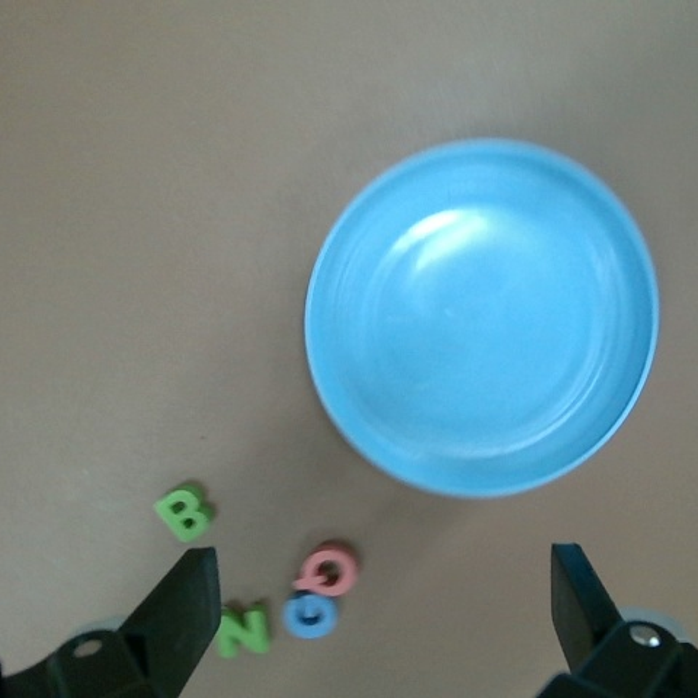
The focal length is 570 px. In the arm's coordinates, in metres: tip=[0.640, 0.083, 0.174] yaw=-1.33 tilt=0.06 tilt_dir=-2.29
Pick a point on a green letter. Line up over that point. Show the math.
Green letter: pixel (183, 512)
Spot straight below the gripper: (390, 402)
Gap right in the image ~ -0.126 m
Gap up in the image ~ -0.066 m
Image right, in the arm's axes = (cos(yaw), sin(yaw)) = (cos(-1.33), sin(-1.33)) = (0.238, -0.971)
Image up, in the arm's axes = (-sin(yaw), cos(yaw)) = (0.971, 0.238)
Move = gap right * image right + gap up * image up = -0.126 * (0.238, -0.971) + (-0.066) * (0.971, 0.238) = (-0.094, 0.107) m
Goal = tip + move = (0.640, 0.083) + (-0.094, 0.107) = (0.546, 0.190) m
Distance to move = sqrt((-0.094)**2 + 0.107**2) = 0.142 m
Lined up to begin with (within 0.02 m)? 0.142 >= 0.02, so no
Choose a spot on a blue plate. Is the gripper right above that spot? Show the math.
Blue plate: pixel (482, 304)
Spot straight below the gripper: (390, 402)
Gap right in the image ~ 0.054 m
Gap up in the image ~ 0.058 m
Image right, in the arm's axes = (cos(yaw), sin(yaw)) = (cos(-1.33), sin(-1.33)) = (0.238, -0.971)
Image up, in the arm's axes = (-sin(yaw), cos(yaw)) = (0.971, 0.238)
Move = gap right * image right + gap up * image up = 0.054 * (0.238, -0.971) + 0.058 * (0.971, 0.238) = (0.069, -0.039) m
Goal = tip + move = (0.640, 0.083) + (0.069, -0.039) = (0.709, 0.044) m
Distance to move = sqrt(0.069**2 + (-0.039)**2) = 0.079 m
Lined up (within 0.02 m)? 0.079 >= 0.02, so no
